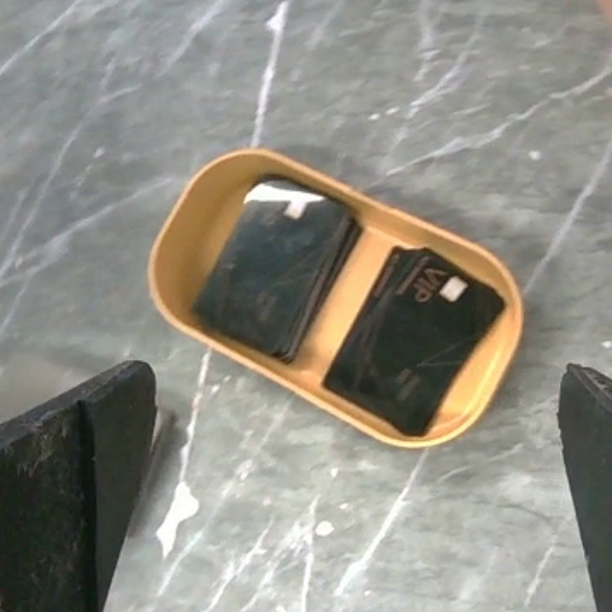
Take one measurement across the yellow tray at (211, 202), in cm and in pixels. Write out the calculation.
True size ≈ 19.1 cm
Edge pixels: (171, 214), (501, 379)
Apparent size = √((501 - 171)² + (379 - 214)²) = 369 px
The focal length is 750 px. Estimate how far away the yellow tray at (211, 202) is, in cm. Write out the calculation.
Distance = focal length × true size / apparent size = 750 × 19.1 / 369 = 38.8 cm
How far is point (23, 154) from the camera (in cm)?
47.2
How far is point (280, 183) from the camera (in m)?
0.405
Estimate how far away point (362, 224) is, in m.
0.408
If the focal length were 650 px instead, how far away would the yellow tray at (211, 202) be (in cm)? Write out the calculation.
Distance = focal length × true size / apparent size = 650 × 19.1 / 369 = 33.6 cm
